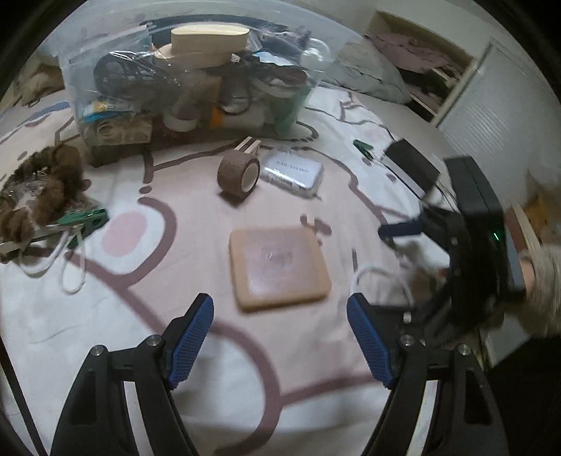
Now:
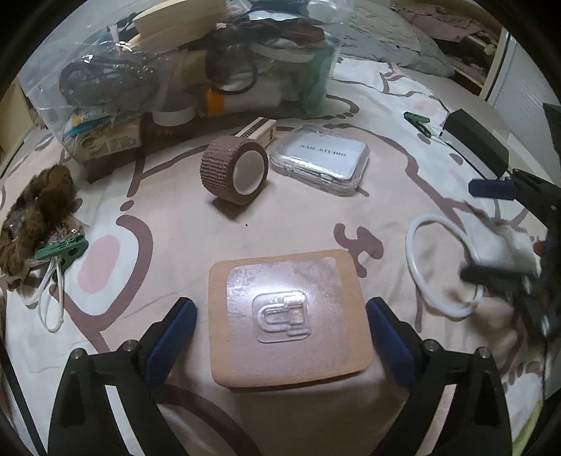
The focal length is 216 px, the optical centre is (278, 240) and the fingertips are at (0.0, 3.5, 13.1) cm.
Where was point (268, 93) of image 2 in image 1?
[255, 117]
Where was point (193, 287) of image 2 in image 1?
[213, 249]
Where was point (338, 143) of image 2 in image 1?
[303, 163]
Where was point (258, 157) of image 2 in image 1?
[256, 168]
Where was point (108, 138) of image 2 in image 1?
[125, 130]
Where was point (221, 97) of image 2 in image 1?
[221, 115]
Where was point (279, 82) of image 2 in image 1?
[263, 108]
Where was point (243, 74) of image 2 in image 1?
[239, 100]
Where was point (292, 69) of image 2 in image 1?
[274, 100]
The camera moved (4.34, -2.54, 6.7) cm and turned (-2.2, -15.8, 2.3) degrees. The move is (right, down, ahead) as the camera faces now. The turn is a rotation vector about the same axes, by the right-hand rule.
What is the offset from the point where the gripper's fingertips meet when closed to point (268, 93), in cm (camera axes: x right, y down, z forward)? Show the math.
Same point in image 1: (255, 117)
Lens distortion: too large to triangulate
Depth ≈ 18.8 cm
Right of the camera ≈ -1.0 cm
Down from the camera ≈ -15.3 cm
Offset = (right, down, depth) − fingertips = (-1.0, -15.3, 18.8) − (0.0, 3.5, 13.1) = (-1.0, -18.8, 5.7) cm
Between the fingers? no
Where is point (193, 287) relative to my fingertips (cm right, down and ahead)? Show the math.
Same point in image 1: (213, 249)
Lens distortion: small
Corrected for the turn = (213, 249) rotated by (2.2, 15.8, -2.3) degrees = (275, 242)
Parallax in x = 275 − 193 = 82 px
Pixels from centre = 275 − 278 = -3 px
Depth = (focal length × move right − pixels from centre × move ahead) / parallax = (216 × 4.34 − (-3) × 6.7) / 82 = (937.44 − (-20.1)) / 82 = 957.54 / 82 = 11.7 cm
Right of the camera ≈ -5.0 cm
Down from the camera ≈ 2.8 cm
Offset = (right, down, depth) − fingertips = (-5.0, 2.8, 11.7) − (0.0, 3.5, 13.1) = (-5.0, -0.7, -1.4) cm
Between the fingers? maybe
